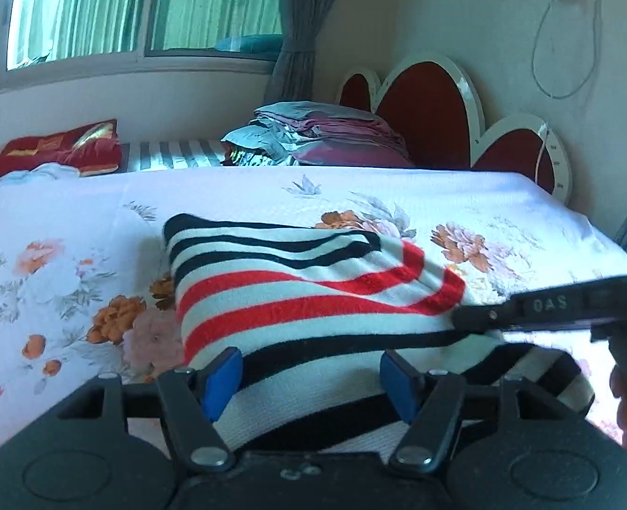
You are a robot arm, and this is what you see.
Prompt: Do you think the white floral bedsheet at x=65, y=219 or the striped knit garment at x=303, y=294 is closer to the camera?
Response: striped knit garment

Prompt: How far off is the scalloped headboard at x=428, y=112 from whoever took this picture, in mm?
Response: 1316

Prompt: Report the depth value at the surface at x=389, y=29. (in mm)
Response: 1546

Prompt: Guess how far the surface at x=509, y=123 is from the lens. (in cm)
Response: 97.3

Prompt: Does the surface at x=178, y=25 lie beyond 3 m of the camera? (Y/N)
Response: N

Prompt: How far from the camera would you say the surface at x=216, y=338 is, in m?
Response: 0.163

